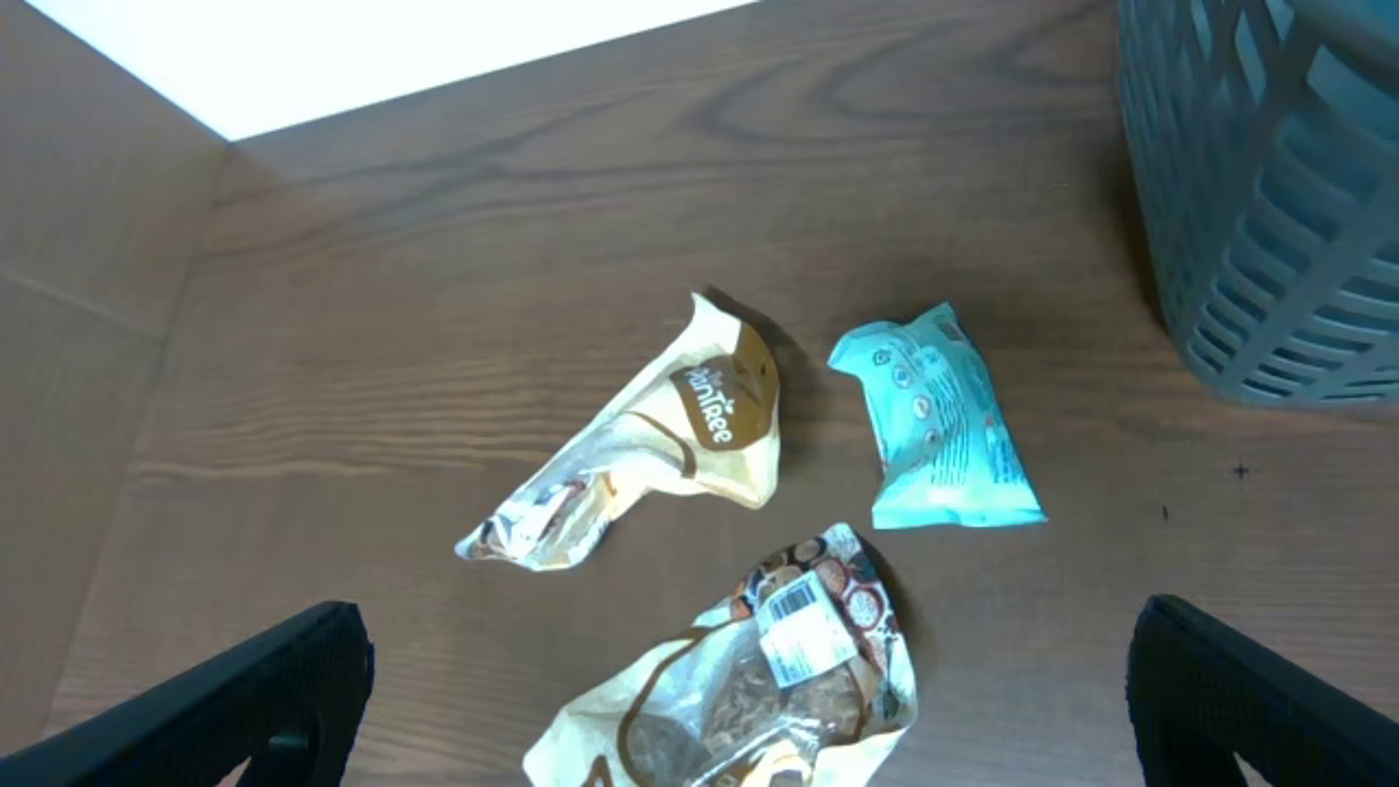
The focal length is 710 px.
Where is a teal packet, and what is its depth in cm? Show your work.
Pixel: (941, 427)
Edge pixels: (903, 325), (960, 525)
Span in pixels = sqrt((960 - 903)^2 + (525 - 325)^2) = 208 px
Physical span ≈ 10.3 cm
Depth = focal length * physical span / span in pixels = 710 * 10.3 / 208 = 35.2 cm
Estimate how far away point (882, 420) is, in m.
0.379
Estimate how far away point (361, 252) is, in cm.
59.1
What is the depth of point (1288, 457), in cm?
32.3
